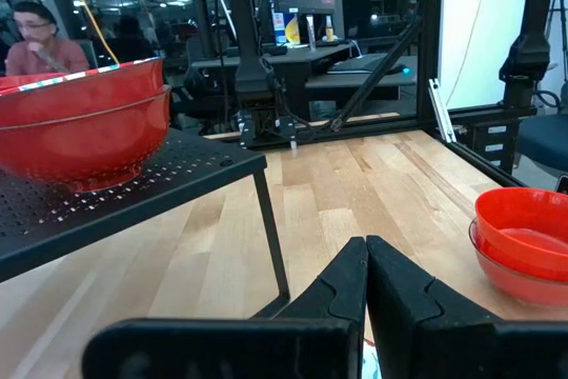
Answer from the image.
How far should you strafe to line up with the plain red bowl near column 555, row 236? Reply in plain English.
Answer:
Best guess: 20.7 cm right.
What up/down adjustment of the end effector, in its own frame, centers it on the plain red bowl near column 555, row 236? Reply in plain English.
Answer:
Go 9.8 cm down.
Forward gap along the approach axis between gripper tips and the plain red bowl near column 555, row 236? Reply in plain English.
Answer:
About 20.3 cm.
